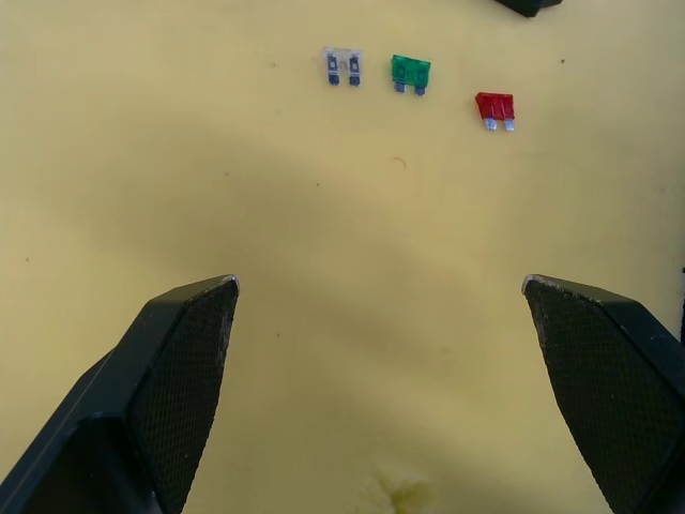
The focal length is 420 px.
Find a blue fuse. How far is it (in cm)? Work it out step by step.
Position in the image: (340, 59)
Endpoints: (327, 66), (360, 67)
Size in the image = √((360 - 327)² + (67 - 66)²) = 33 px
Physical size ≈ 1.5 cm
Depth = focal length × physical size / size in the image = 420 × 1.5 / 33 = 19.1 cm
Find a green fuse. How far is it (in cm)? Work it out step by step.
Position in the image: (410, 72)
Endpoints: (392, 72), (428, 78)
Size in the image = √((428 - 392)² + (78 - 72)²) = 36 px
Physical size ≈ 1.7 cm
Depth = focal length × physical size / size in the image = 420 × 1.7 / 36 = 19.8 cm
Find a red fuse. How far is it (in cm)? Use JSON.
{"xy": [496, 106], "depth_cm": 19.5}
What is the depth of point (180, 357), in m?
0.069
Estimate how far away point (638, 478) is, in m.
0.064
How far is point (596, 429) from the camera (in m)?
0.075
